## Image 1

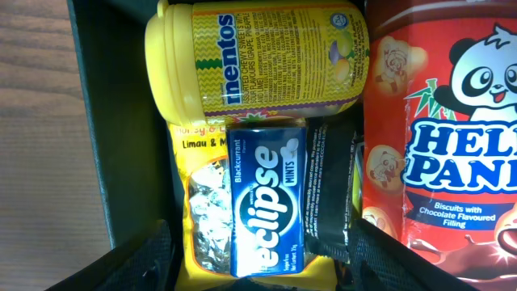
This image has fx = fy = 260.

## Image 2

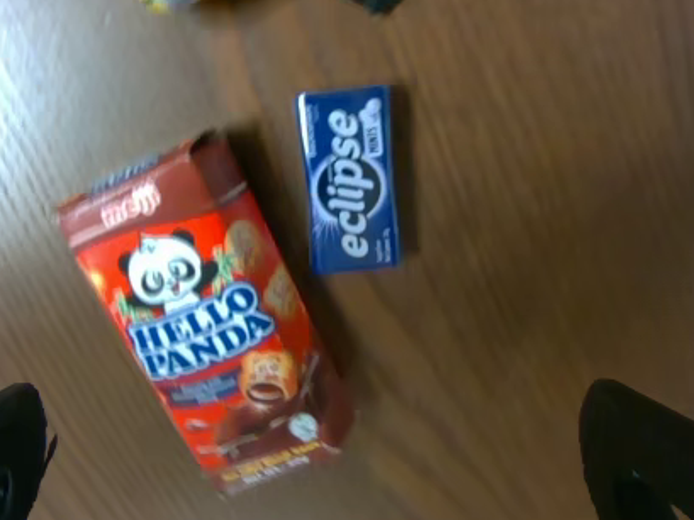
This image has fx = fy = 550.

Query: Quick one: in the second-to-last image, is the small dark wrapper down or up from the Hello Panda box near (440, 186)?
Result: Up.
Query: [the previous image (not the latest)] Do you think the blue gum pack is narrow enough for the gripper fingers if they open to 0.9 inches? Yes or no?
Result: No.
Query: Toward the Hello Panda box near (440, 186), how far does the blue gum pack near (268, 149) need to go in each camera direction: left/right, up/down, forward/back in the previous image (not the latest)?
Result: 2.6 inches right, 0.5 inches down and 0.9 inches back.
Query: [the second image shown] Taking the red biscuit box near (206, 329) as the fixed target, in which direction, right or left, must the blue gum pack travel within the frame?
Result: Left.
